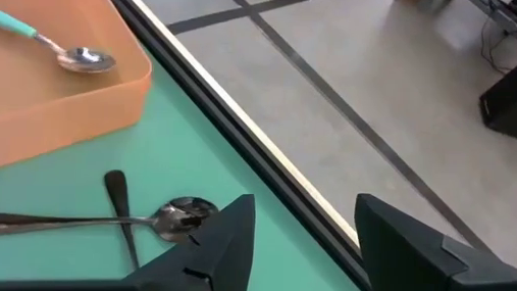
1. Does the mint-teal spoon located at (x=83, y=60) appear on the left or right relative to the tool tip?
Hmm, left.
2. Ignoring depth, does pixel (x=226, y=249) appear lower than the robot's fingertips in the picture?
Yes.
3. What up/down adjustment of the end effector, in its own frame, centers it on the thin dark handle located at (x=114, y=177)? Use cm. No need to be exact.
Move 6 cm down.
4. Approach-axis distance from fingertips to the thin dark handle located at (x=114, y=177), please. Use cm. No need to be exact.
Close to 17 cm.
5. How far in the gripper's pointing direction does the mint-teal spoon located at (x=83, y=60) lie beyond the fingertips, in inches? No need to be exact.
9 in along the approach axis.
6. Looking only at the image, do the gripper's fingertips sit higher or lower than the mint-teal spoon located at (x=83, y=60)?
In the image, the gripper's fingertips appear lower than the mint-teal spoon located at (x=83, y=60).
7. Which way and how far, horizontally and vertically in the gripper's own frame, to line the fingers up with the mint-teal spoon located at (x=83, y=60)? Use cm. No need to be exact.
Move 20 cm left and 3 cm up.
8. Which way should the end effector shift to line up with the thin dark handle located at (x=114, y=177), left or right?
The answer is left.
